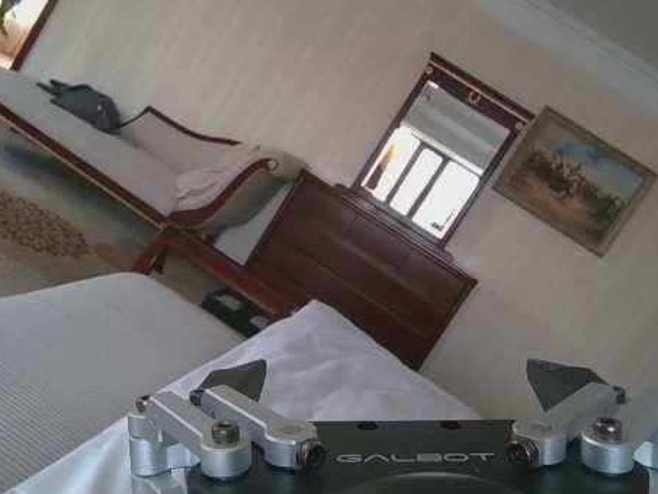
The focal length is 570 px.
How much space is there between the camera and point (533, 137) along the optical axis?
343.7cm

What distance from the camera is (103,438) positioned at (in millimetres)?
781

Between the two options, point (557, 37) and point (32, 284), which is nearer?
point (32, 284)

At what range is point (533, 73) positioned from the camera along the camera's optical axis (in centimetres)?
342.0

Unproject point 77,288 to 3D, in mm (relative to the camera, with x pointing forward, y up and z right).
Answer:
(1408, -99, -598)

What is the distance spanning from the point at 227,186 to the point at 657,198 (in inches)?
99.95

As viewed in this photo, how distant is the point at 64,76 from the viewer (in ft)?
12.785

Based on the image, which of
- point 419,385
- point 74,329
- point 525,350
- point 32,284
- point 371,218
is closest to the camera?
point 74,329

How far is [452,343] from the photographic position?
3.600 m

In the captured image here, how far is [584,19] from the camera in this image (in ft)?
10.448

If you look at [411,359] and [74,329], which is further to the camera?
[411,359]

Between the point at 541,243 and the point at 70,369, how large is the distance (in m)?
2.996

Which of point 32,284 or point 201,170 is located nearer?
point 32,284

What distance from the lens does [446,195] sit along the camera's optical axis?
139.05 inches

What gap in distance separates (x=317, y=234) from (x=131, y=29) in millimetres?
1914

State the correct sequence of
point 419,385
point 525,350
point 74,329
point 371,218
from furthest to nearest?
point 525,350 > point 371,218 > point 419,385 > point 74,329

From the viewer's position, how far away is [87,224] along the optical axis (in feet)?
10.076

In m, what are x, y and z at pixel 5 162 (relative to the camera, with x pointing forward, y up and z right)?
(3.249, 0.468, -1.775)

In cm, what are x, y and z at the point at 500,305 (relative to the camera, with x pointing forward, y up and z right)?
(353.9, -37.0, 107.8)

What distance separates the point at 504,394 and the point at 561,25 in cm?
230.5

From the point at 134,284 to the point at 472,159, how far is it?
2436 mm

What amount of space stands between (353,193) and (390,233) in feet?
1.526

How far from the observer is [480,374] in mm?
3580
